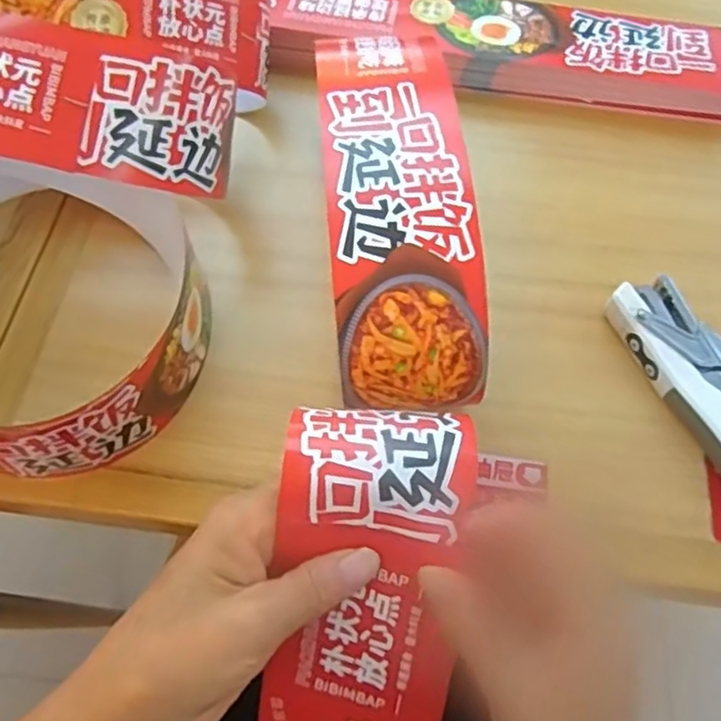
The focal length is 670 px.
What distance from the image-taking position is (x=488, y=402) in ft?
1.442

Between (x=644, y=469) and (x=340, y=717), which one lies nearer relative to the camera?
(x=340, y=717)

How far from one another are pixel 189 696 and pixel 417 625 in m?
0.093

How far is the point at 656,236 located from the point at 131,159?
37.7 centimetres

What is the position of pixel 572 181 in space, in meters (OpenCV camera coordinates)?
(0.166, -0.141, 0.508)

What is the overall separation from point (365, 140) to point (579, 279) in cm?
20.7

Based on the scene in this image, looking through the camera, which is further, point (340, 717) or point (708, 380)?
point (708, 380)

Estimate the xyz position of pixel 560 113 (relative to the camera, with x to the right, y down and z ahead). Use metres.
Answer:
(0.170, -0.209, 0.546)

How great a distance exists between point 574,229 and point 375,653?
340 millimetres

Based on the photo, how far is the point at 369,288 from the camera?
0.343 metres

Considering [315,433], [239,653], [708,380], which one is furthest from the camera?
[708,380]

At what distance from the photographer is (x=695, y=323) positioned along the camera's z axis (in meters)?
0.437

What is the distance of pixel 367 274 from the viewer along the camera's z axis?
1.130ft

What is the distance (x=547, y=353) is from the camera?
458mm

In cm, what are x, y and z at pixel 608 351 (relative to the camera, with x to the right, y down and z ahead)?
(17.2, -0.7, 45.6)

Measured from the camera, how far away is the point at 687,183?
20.39 inches

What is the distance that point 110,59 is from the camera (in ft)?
1.189

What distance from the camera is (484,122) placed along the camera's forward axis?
51.7 centimetres

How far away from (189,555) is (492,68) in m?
0.442

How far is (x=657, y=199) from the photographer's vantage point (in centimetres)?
51.0

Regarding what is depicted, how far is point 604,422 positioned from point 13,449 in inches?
13.92

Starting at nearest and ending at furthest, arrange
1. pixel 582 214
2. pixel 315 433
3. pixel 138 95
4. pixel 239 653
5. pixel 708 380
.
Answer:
1. pixel 239 653
2. pixel 315 433
3. pixel 138 95
4. pixel 708 380
5. pixel 582 214

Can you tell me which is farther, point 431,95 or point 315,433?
point 431,95
